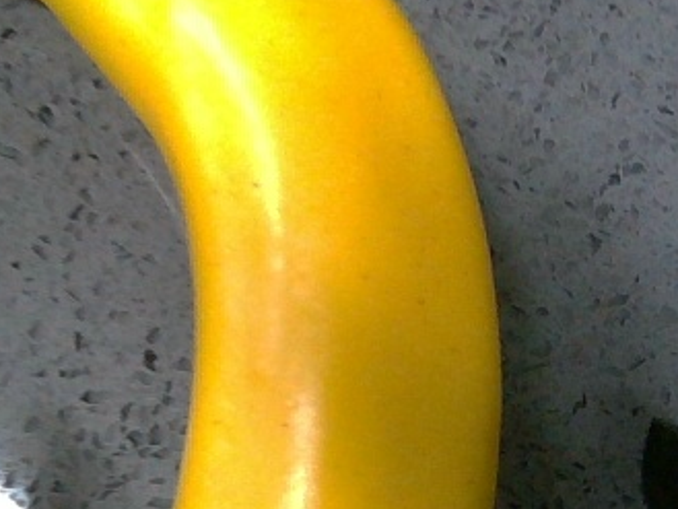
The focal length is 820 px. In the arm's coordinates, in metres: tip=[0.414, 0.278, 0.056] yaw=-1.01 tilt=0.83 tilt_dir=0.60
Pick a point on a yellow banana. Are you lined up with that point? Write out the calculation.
Yellow banana: at (283, 275)
Where the gripper would land if lowered vertically: (286, 447)
Offset right in the picture: about -0.001 m
Offset up in the picture: about 0.017 m
Picture right, in the arm's axes = (cos(yaw), sin(yaw)) = (cos(-1.01), sin(-1.01)) = (0.532, -0.847)
Picture up, in the arm's axes = (-sin(yaw), cos(yaw)) = (0.847, 0.532)
Move = offset right * picture right + offset up * picture up = -0.001 * (0.532, -0.847) + 0.017 * (0.847, 0.532) = (0.014, 0.010) m
New position = tip + move = (0.414, 0.278) + (0.014, 0.010) = (0.428, 0.288) m
Distance to move = sqrt(0.014^2 + 0.010^2) = 0.017 m
Lined up (within 0.02 m)? 0.017 < 0.02, so yes
